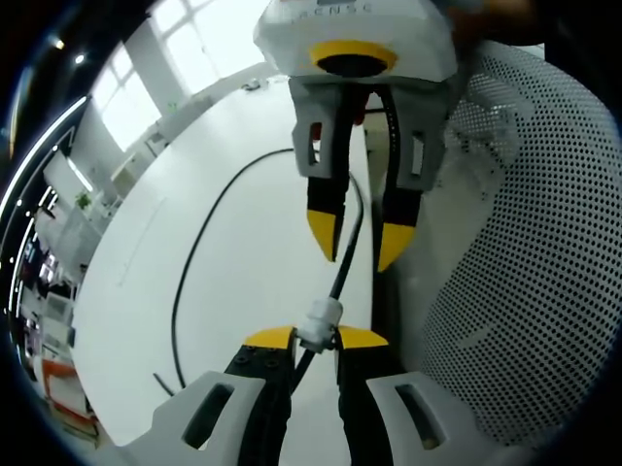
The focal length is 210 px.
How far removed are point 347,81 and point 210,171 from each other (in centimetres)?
50.4

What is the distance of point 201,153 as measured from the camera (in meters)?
0.602

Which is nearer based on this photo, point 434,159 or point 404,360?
point 434,159

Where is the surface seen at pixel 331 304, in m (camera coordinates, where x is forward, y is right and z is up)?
(0.113, 0.010, -0.040)

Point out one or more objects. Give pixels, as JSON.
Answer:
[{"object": "black cable", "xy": [196, 244]}, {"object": "cable gland", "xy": [320, 322]}]

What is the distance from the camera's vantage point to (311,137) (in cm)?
11.4

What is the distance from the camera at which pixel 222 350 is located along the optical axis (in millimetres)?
202

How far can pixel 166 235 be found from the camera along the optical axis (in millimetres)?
375

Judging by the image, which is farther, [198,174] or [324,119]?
[198,174]

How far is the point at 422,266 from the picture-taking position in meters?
0.198

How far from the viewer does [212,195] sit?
40.2cm

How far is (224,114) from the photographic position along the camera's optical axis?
921mm

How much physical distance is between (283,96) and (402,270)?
0.889 metres

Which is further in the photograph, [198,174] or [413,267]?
[198,174]

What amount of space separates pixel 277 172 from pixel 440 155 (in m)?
0.330

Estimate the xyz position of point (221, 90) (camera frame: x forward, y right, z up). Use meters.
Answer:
(1.837, -1.123, 1.738)

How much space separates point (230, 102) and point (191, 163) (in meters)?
0.902

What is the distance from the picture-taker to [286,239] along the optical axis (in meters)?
0.275
